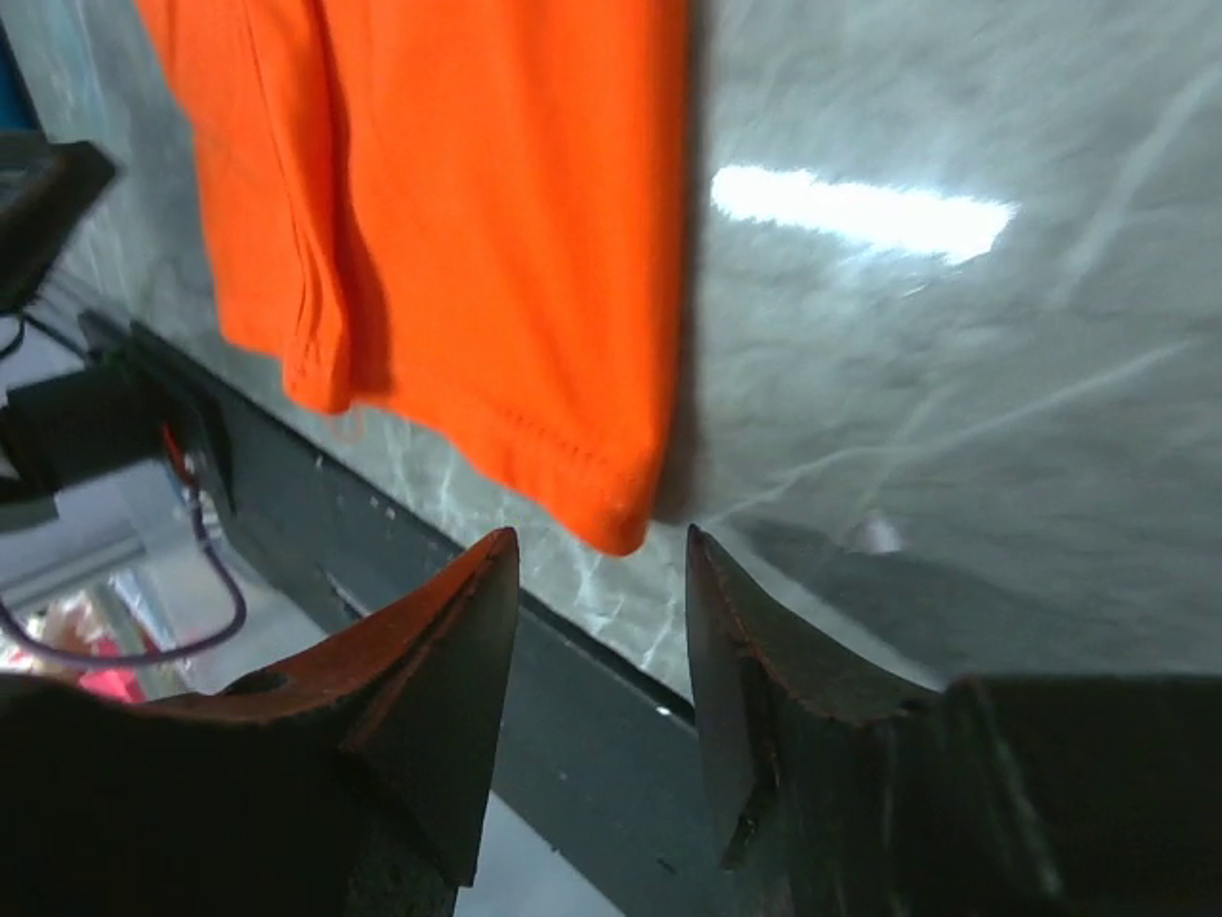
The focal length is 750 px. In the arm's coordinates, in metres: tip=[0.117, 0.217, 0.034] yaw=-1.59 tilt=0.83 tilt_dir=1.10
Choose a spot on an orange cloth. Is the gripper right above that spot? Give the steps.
Orange cloth: pixel (443, 182)
Going straight down, the gripper lands at: (648, 518)
Error right in the picture ≈ -0.063 m
Error up in the picture ≈ 0.059 m
Picture right, in the arm's axes = (cos(yaw), sin(yaw)) = (cos(-1.59), sin(-1.59)) = (-0.019, -1.000)
Picture up, in the arm's axes = (-sin(yaw), cos(yaw)) = (1.000, -0.019)
Move = error right * picture right + error up * picture up = -0.063 * (-0.019, -1.000) + 0.059 * (1.000, -0.019) = (0.060, 0.062) m
Target = tip + move = (0.117, 0.217) + (0.060, 0.062) = (0.177, 0.279) m
Length of the move = sqrt(0.060^2 + 0.062^2) = 0.086 m
Lined up (within 0.02 m)? 0.086 >= 0.02, so no
